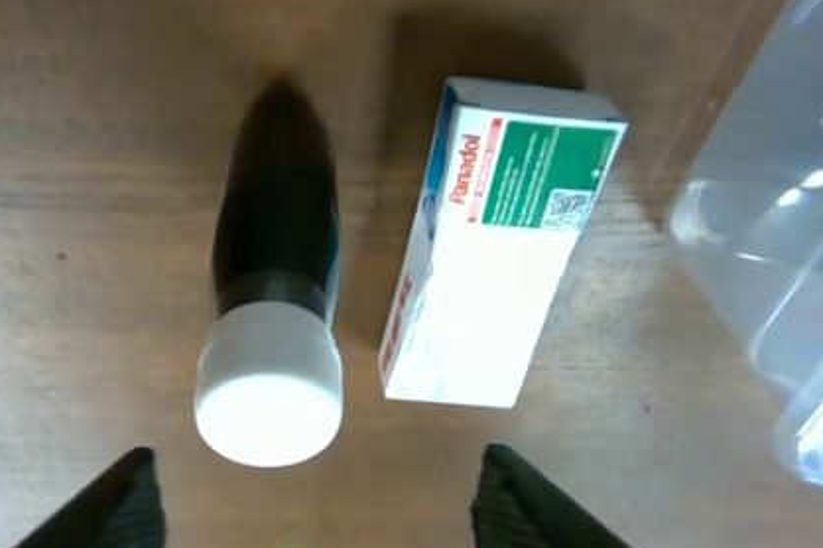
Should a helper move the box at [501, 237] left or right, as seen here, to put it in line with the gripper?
Left
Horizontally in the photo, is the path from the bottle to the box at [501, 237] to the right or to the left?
Right
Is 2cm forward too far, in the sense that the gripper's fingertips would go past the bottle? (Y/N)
N
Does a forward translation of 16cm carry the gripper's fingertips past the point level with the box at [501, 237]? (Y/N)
Y
